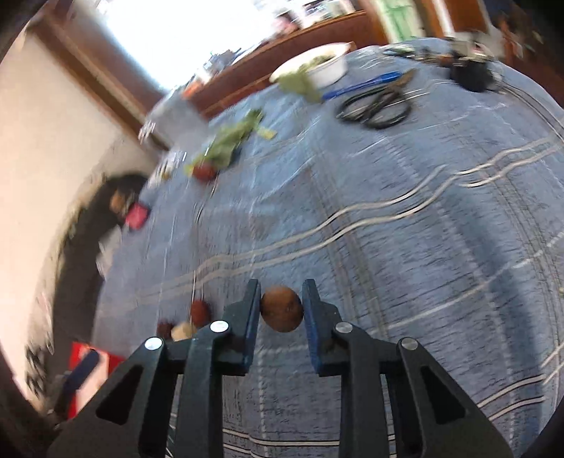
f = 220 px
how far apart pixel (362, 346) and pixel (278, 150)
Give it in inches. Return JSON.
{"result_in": 9.5}
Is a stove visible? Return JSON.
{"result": false}
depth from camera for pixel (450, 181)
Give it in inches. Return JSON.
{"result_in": 4.9}
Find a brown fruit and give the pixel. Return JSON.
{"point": [282, 309]}
